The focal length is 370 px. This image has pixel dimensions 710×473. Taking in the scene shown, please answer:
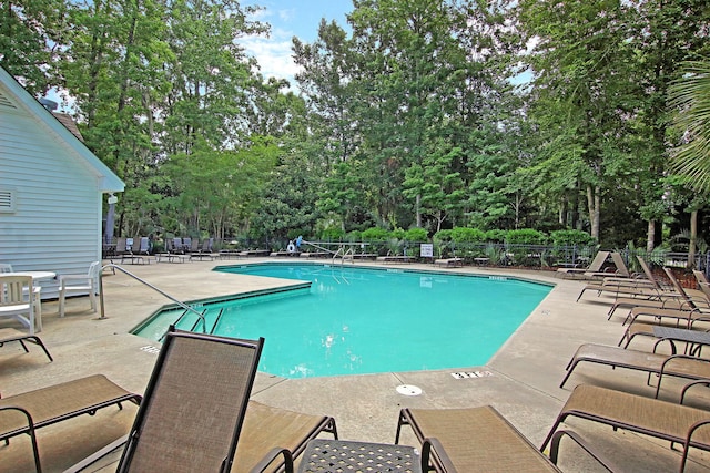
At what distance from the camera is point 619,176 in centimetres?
1274

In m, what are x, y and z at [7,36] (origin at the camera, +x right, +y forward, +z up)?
(-12.65, 13.41, 7.30)

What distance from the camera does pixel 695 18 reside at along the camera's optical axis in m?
10.6

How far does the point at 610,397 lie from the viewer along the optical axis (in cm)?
212

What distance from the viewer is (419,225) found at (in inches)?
780

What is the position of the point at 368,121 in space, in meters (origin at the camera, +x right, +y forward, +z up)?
(0.81, 21.53, 6.74)

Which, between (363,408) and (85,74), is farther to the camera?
(85,74)

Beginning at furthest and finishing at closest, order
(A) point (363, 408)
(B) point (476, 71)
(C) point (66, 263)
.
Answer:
(B) point (476, 71) > (C) point (66, 263) > (A) point (363, 408)

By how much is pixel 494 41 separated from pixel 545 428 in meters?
21.9

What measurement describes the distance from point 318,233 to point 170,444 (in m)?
19.1

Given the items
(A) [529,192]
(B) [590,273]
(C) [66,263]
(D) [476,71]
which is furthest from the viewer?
(D) [476,71]

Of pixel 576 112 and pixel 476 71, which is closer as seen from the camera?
pixel 576 112

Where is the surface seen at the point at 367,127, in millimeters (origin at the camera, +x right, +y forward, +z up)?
(744, 21500, 6339)

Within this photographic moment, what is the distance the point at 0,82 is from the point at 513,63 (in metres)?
15.7

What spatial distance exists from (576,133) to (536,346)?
38.5 ft

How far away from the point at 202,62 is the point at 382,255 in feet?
44.8

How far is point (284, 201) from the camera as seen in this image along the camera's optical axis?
20.6 m

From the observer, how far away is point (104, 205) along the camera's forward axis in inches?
690

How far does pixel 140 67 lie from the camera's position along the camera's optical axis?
1478 centimetres

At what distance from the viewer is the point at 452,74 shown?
19.3 meters

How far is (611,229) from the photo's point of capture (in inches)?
703

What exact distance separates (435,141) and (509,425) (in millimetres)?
19840
